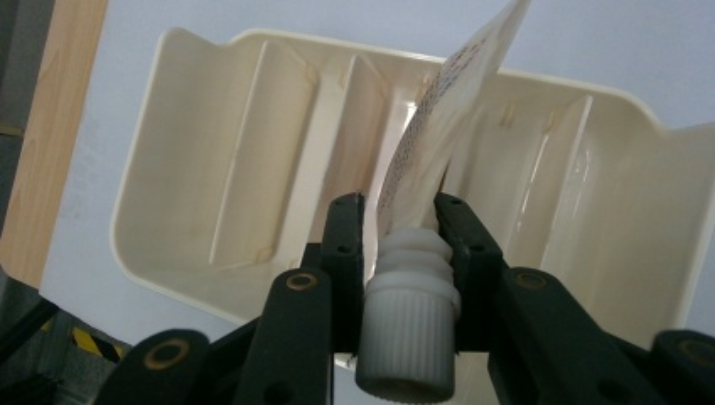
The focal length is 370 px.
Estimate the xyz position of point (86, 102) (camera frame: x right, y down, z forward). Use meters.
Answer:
(-0.222, -0.083, 0.298)

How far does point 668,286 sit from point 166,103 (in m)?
0.227

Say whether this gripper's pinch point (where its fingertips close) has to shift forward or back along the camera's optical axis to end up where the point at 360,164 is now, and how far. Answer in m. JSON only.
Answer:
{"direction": "forward", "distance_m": 0.106}

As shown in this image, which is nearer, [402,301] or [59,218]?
[402,301]

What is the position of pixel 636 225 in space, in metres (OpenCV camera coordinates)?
(0.121, 0.010, 0.158)

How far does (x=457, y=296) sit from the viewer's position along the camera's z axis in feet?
0.260

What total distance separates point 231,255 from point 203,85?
9.7 cm

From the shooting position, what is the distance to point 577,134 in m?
0.152

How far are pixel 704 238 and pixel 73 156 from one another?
1.305 ft

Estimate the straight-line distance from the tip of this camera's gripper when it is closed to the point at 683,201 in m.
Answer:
0.110

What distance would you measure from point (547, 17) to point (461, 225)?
18.9 cm

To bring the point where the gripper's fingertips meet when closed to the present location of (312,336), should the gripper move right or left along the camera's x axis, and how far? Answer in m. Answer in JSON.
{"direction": "left", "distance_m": 0.017}

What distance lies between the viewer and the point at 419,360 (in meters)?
0.070

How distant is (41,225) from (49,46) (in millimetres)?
164

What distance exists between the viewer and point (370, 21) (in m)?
0.241

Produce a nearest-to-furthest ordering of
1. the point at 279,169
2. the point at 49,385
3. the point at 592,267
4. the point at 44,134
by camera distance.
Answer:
the point at 592,267
the point at 279,169
the point at 44,134
the point at 49,385

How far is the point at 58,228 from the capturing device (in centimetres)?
30.4

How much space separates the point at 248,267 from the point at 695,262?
209 mm

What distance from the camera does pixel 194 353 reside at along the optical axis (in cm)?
5.9

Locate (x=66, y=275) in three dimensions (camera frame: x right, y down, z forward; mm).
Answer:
(-241, 61, 300)

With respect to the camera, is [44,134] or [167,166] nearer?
[167,166]

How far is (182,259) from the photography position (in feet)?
0.674

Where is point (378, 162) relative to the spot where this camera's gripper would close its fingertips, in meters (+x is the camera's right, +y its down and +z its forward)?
(0.004, -0.033, 0.120)

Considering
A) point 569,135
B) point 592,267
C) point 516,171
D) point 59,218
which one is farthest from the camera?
point 59,218

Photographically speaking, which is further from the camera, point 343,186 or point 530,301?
point 343,186

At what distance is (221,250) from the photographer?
0.203m

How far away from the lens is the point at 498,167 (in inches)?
8.44
